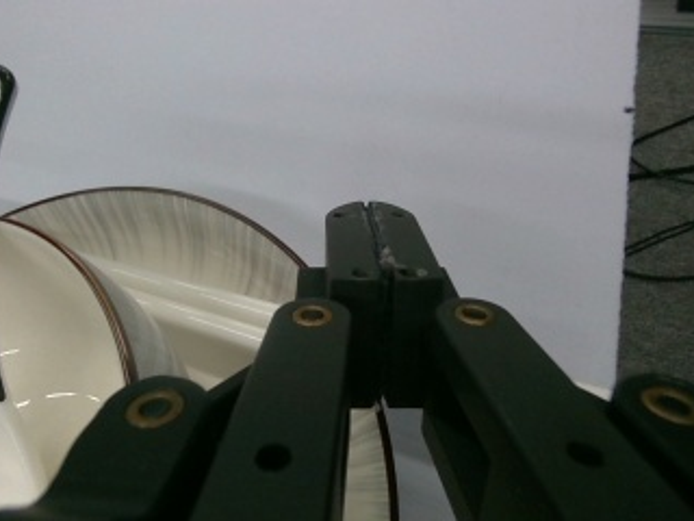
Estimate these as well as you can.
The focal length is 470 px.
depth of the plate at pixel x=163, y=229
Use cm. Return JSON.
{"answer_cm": 14.8}

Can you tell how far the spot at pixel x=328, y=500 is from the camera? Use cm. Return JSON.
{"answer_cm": 4.6}

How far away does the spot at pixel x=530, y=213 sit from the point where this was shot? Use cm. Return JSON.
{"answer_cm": 15.6}

